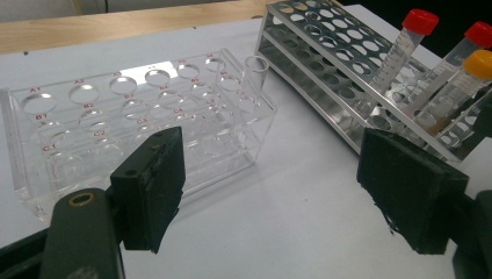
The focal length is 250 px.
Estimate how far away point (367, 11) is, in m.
0.533
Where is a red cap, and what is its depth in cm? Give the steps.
Position in the image: (420, 20)
Opposite edges: (408, 15), (433, 27)
Apparent span = sqrt((433 - 408)^2 + (27 - 15)^2) = 28 px
True span: about 2.0 cm
Distance from the camera = focal length * true span / apparent span = 250 * 2.0 / 28 = 17.9 cm
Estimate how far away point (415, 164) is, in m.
0.063
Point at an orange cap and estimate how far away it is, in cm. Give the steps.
Position in the image: (477, 64)
Opposite edges: (477, 50), (477, 77)
Apparent span = 77 - 50 = 27 px
True span: about 1.9 cm
Distance from the camera = focal length * true span / apparent span = 250 * 1.9 / 27 = 17.6 cm
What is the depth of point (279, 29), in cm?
30.4
